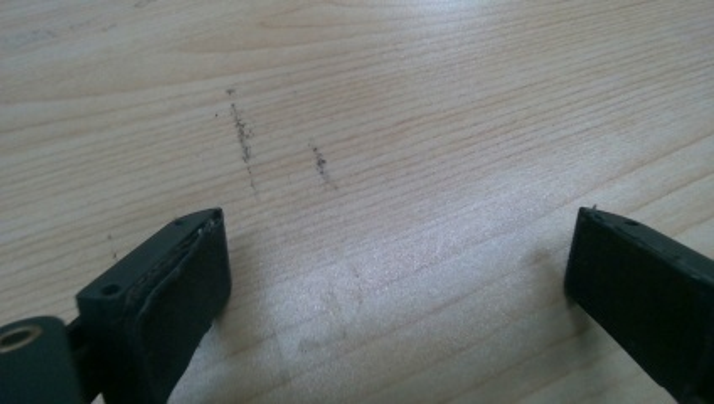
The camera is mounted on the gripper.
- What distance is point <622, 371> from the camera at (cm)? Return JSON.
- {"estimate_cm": 8.9}
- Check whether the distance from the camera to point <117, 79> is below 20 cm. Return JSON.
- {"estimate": true}
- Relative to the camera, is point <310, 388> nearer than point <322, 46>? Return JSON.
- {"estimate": true}
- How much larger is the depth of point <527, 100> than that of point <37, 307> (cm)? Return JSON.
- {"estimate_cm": 2.5}
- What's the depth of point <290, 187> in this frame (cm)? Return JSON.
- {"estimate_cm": 11.0}
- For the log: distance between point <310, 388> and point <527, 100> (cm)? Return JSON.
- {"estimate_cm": 11.0}
